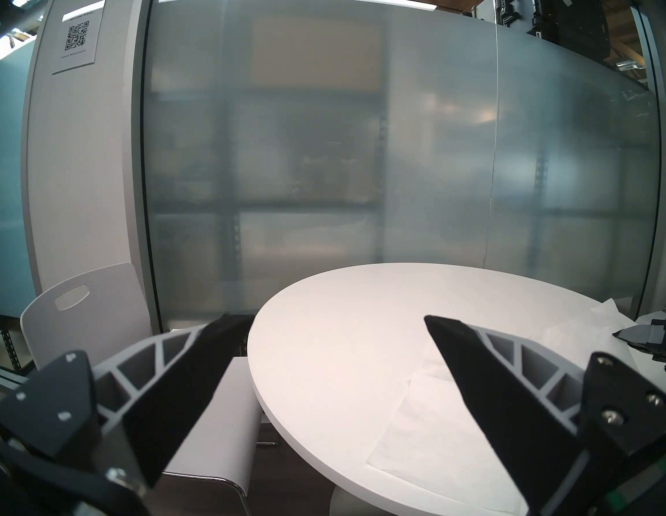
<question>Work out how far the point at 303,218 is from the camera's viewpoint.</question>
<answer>107.0cm.</answer>
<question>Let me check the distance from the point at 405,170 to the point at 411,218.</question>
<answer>18.9cm.</answer>
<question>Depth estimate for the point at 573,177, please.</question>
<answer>110.8cm.</answer>
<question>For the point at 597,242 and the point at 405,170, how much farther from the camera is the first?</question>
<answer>16.2cm.</answer>
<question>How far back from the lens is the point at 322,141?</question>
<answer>100.2cm.</answer>
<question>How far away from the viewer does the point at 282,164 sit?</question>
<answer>100.8cm.</answer>
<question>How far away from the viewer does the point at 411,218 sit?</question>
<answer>110.1cm.</answer>
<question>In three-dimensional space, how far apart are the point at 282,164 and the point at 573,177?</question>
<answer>129.7cm.</answer>
